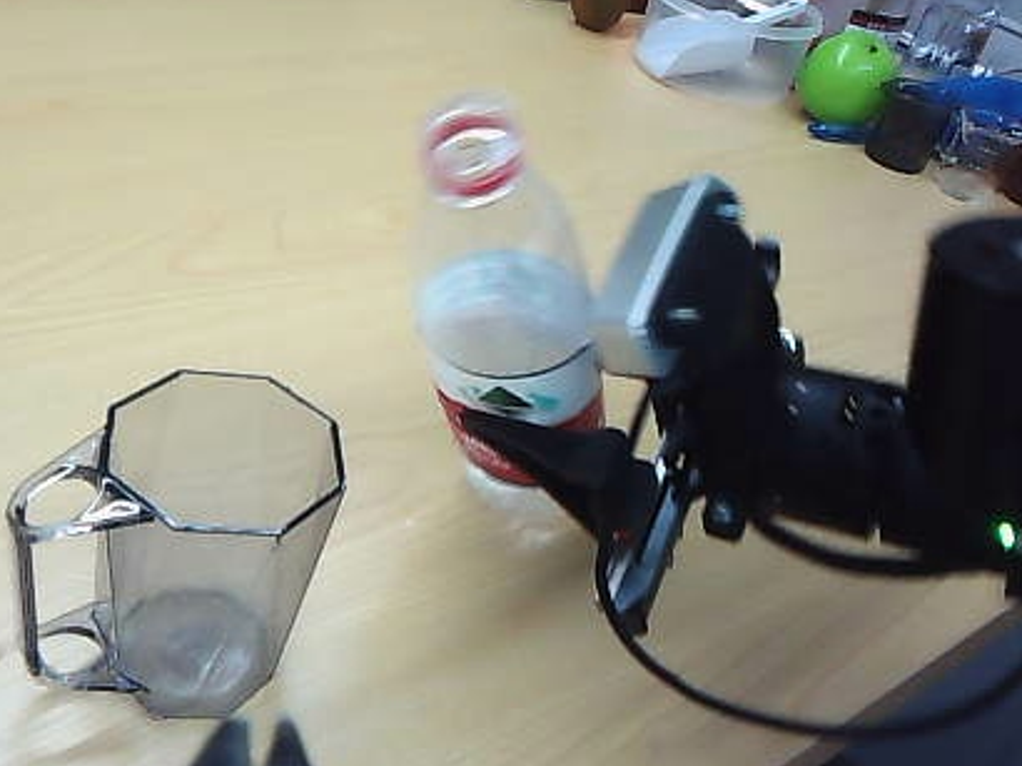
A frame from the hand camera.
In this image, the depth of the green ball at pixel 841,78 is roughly 951 millimetres.
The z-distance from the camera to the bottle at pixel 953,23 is 1094 millimetres.
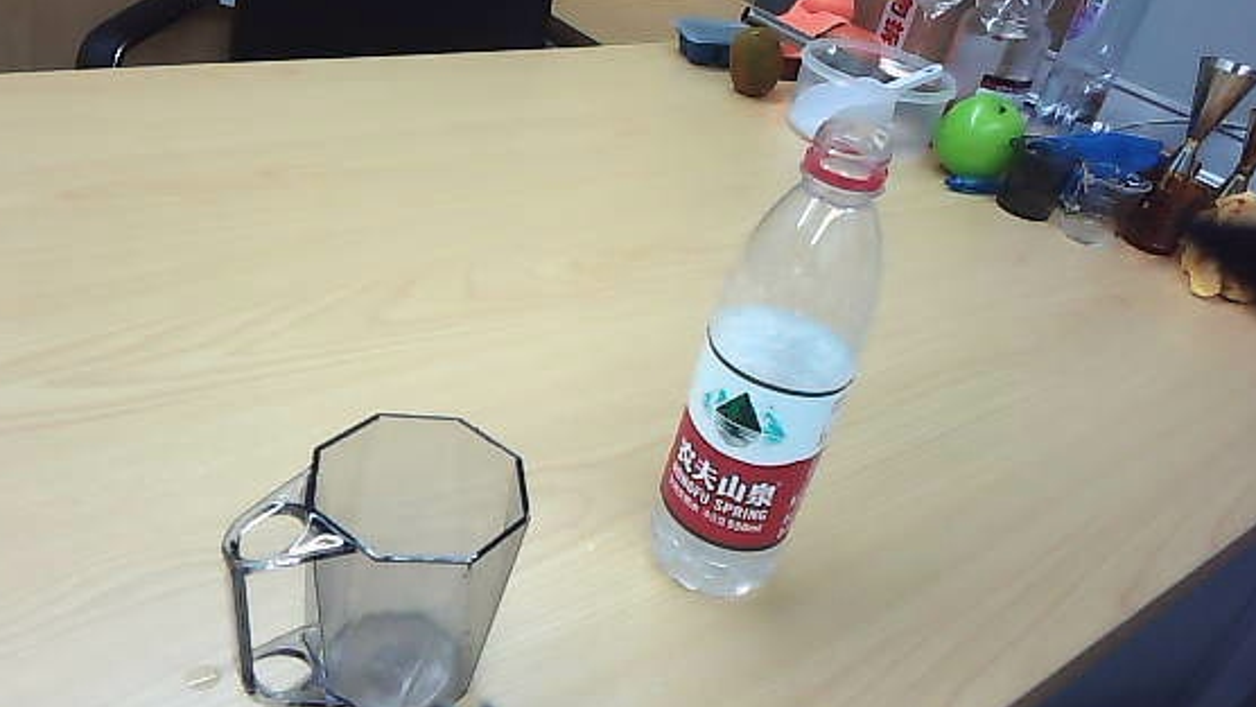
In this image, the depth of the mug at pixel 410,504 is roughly 403 millimetres.
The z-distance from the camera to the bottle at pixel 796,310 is 403 millimetres.
